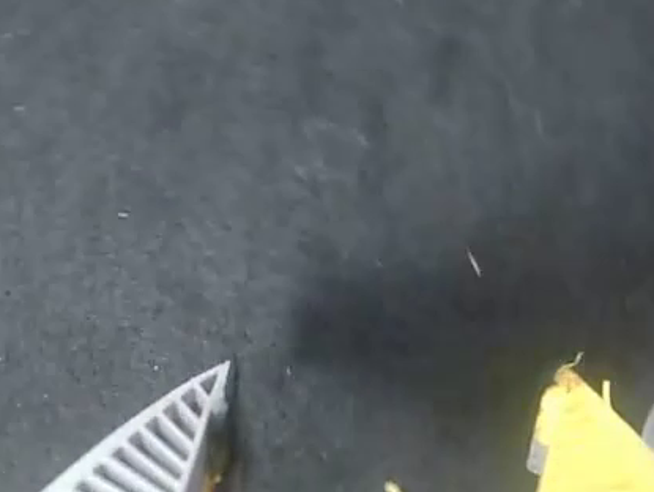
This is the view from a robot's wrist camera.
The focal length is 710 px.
Prompt: How far is the surface at x=464, y=204 from me, looking through this camera?
1) 23.4 cm
2) 13.3 cm
Response: 2)

Prompt: Can you estimate how far the surface at x=341, y=18 is from the surface at x=304, y=182?
1) 3.0 cm
2) 1.9 cm
3) 4.8 cm
4) 7.7 cm
Response: 1)

Prompt: From the surface at x=120, y=297, how far is the surface at x=561, y=49?
1) 4.9 cm
2) 10.0 cm
3) 1.2 cm
4) 2.4 cm
Response: 2)

